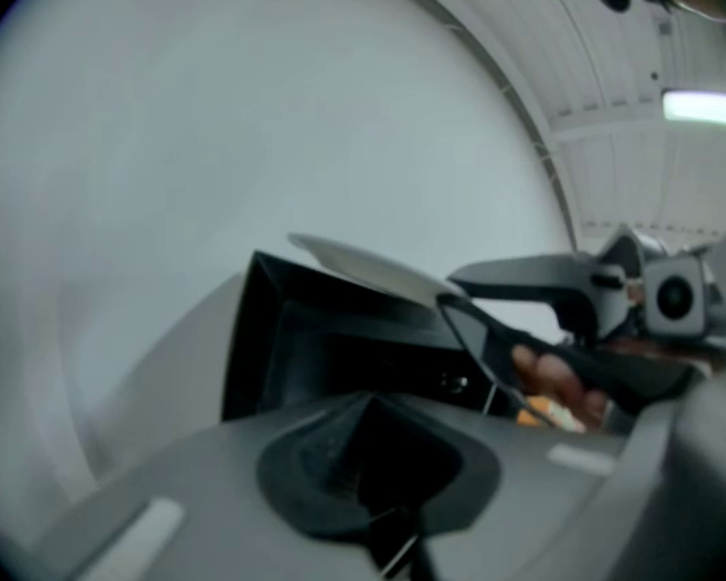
* **lens-to-point (209, 174) distance:** 32.5 centimeters
* **real distance point (209, 174) to point (280, 267):** 42.7 centimeters
* **depth margin point (417, 213) over point (286, 217):** 18.6 centimeters
* **camera depth of point (186, 307):** 34.0 centimeters
* **nearer of point (550, 198) and point (437, 265):** point (437, 265)
* **point (280, 267) depth value:** 9.2 centimeters
